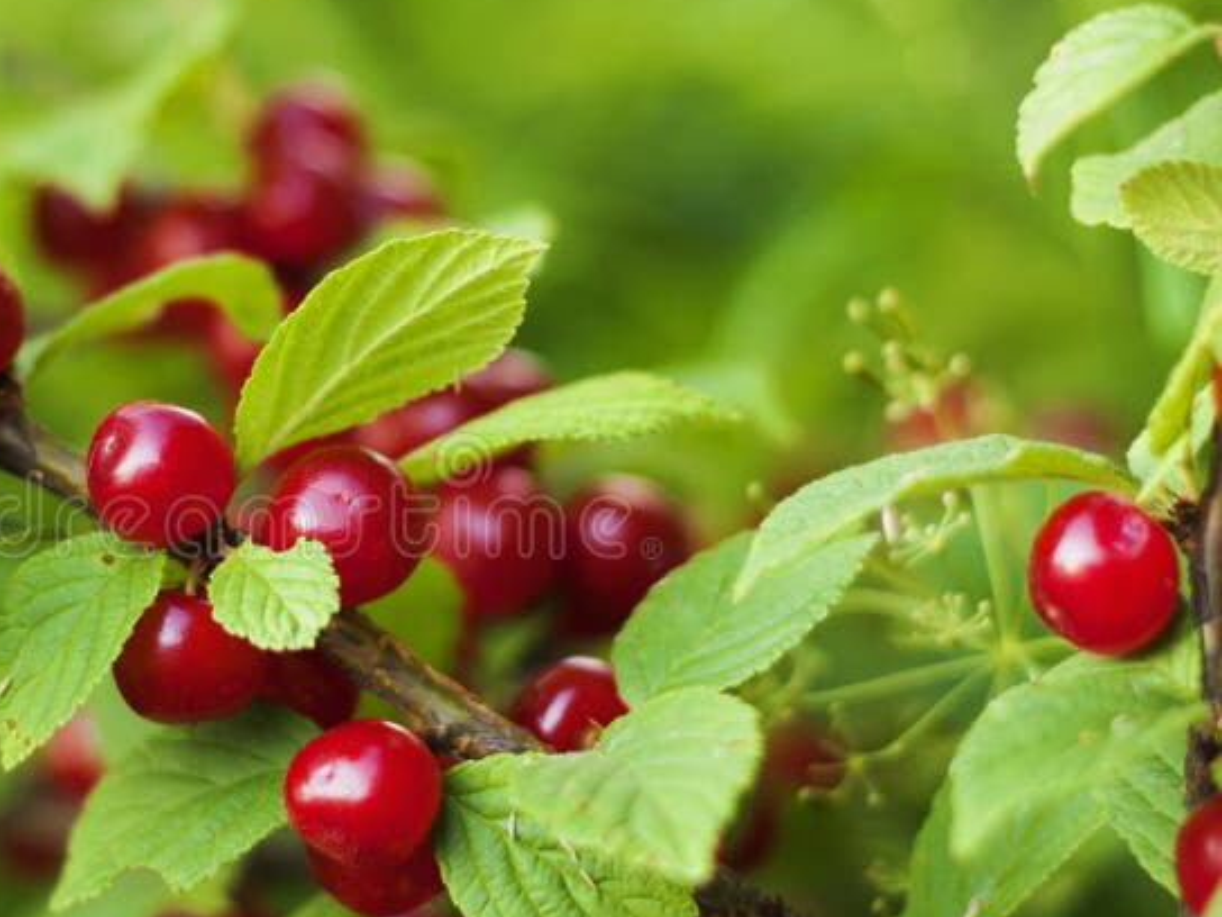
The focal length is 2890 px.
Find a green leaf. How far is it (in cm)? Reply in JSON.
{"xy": [908, 482], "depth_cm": 20.2}
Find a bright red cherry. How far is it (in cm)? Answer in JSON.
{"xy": [347, 518], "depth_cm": 24.0}
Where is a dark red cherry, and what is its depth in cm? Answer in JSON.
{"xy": [1104, 574], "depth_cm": 21.2}
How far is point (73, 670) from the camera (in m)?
0.231
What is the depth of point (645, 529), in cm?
31.9
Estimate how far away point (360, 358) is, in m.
0.243
